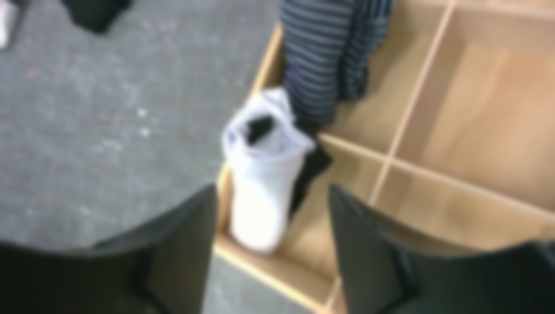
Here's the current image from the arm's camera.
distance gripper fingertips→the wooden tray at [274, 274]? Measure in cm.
approximately 9.1 centimetres
